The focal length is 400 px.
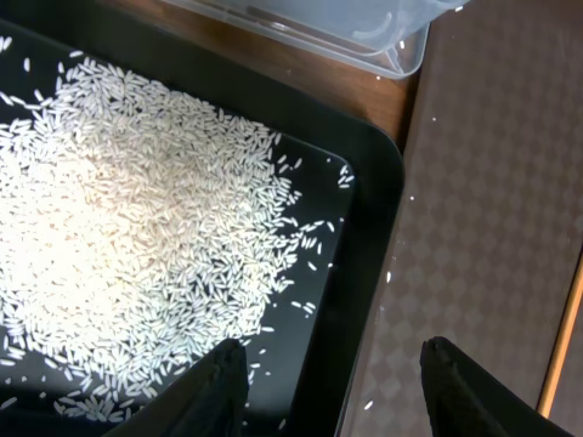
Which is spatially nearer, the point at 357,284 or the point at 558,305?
the point at 357,284

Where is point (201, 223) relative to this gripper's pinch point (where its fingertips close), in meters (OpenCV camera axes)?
(-0.056, -0.031, 0.119)

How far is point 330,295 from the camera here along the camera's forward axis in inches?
9.15

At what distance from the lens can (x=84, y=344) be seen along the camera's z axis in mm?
199

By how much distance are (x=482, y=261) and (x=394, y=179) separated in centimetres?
10.8

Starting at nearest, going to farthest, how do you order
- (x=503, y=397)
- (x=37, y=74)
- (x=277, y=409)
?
1. (x=503, y=397)
2. (x=37, y=74)
3. (x=277, y=409)

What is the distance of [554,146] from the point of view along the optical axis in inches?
11.19

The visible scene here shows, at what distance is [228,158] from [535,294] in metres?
0.240

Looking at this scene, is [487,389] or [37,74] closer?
[487,389]

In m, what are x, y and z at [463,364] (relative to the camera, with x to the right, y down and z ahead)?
(0.033, 0.028, 0.073)

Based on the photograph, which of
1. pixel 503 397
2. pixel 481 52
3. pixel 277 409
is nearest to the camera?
pixel 503 397

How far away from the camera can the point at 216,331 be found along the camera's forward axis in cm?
21.5

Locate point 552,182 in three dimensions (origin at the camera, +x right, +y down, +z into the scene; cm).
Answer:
(20.0, -2.8, 28.4)

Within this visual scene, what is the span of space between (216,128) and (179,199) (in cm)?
4.3

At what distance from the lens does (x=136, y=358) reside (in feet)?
0.671

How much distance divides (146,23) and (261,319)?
15.5cm

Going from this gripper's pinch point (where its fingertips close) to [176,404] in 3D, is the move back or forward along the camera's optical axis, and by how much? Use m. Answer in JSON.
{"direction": "back", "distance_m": 0.030}

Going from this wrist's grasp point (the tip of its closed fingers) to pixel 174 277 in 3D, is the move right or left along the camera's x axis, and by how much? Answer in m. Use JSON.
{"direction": "left", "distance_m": 0.068}

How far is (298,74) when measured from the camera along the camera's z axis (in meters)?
0.232

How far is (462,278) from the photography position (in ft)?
0.850

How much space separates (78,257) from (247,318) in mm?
88

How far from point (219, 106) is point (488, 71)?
0.191 meters

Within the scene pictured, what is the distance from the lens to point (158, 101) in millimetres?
209

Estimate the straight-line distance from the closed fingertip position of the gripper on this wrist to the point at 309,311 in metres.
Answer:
0.137

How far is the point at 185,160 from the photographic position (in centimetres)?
21.2

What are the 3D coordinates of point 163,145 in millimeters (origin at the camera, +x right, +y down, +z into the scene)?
(-65, -38, 209)
